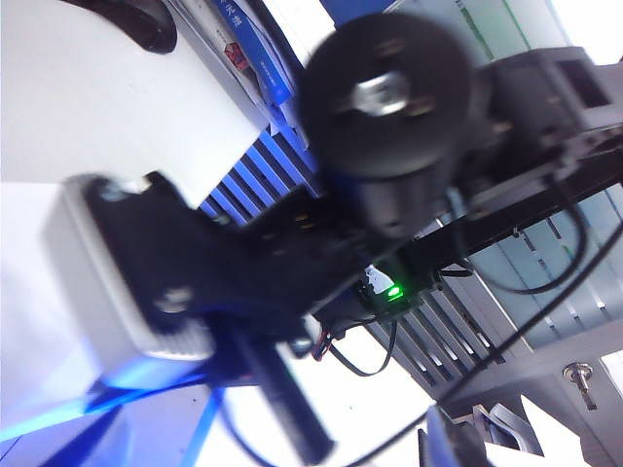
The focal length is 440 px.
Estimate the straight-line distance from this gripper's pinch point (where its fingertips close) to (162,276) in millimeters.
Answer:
62

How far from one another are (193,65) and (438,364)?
894mm

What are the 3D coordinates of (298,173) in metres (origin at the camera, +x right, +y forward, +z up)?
(-0.046, 0.947, 0.131)

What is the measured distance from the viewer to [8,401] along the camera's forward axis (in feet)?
0.774

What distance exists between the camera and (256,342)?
191mm

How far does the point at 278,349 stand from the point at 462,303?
2.936 ft

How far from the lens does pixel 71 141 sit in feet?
1.151

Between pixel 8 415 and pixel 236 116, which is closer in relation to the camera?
pixel 8 415

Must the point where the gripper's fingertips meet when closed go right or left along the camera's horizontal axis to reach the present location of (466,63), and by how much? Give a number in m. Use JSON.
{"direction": "right", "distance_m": 0.058}

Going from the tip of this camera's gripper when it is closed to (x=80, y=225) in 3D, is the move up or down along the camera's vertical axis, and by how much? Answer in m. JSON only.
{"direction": "up", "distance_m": 0.041}

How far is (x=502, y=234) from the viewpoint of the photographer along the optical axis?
0.414m

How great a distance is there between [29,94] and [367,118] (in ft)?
1.032

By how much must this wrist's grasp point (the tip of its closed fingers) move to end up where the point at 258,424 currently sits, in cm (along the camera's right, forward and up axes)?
(-4.1, 26.7, -11.7)

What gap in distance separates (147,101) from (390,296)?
31.5cm

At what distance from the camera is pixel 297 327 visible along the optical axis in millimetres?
207

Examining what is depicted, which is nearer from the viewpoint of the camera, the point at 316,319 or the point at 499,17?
the point at 316,319

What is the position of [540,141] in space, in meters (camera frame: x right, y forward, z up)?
(0.095, 0.190, 0.040)

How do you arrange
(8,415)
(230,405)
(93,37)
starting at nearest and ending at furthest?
(8,415) → (230,405) → (93,37)

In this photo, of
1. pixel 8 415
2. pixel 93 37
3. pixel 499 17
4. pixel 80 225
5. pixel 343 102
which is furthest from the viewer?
pixel 499 17

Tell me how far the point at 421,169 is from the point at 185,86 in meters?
0.452

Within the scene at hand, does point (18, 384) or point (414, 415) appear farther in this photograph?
point (414, 415)

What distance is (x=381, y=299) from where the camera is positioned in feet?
1.453

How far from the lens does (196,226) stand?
161 mm

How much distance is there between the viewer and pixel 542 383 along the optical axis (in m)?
1.057

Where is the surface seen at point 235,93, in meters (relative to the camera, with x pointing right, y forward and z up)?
(-0.116, 0.607, 0.193)

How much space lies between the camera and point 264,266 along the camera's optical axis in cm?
19.8

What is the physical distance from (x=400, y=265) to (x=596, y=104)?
0.250 metres
